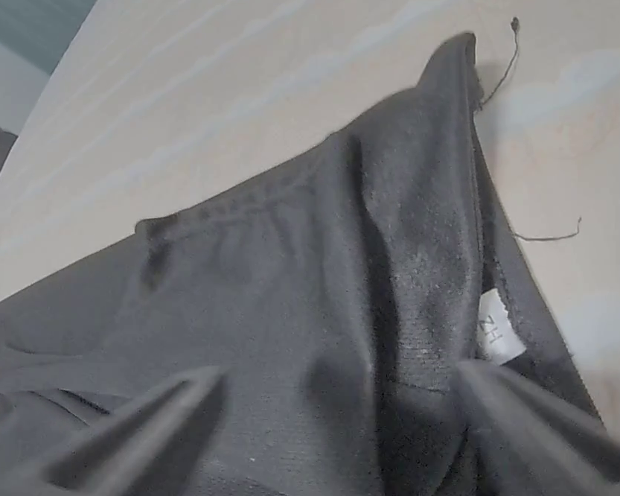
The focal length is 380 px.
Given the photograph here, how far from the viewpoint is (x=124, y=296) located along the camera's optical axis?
0.213m

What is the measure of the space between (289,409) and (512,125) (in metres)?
0.123

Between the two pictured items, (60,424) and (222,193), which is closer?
(222,193)

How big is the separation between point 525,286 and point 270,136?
0.140 meters

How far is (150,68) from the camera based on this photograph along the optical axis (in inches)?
13.56

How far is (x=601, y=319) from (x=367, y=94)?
0.126 m

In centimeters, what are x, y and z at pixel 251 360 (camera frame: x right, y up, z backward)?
(-2.3, -4.4, -15.0)

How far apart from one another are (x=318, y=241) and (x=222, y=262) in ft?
0.189

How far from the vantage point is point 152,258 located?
0.206 m

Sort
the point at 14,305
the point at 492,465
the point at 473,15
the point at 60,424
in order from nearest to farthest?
the point at 492,465, the point at 473,15, the point at 60,424, the point at 14,305

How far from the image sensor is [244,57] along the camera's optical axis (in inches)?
9.31

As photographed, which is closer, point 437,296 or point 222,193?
point 437,296

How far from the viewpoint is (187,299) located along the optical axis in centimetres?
18.3

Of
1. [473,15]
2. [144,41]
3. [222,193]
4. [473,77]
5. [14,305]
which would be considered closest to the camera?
[473,77]

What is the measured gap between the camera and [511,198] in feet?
0.368

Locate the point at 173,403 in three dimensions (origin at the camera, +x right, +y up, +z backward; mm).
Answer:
(-33, -39, -91)

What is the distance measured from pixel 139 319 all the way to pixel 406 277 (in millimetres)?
155

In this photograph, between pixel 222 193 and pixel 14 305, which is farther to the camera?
pixel 14 305

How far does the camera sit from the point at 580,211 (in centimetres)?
9.8

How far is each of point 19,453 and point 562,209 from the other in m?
0.400

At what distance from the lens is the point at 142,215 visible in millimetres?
247

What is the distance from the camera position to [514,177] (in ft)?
0.371

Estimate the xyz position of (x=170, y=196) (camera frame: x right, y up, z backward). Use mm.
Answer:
(-87, 30, -232)
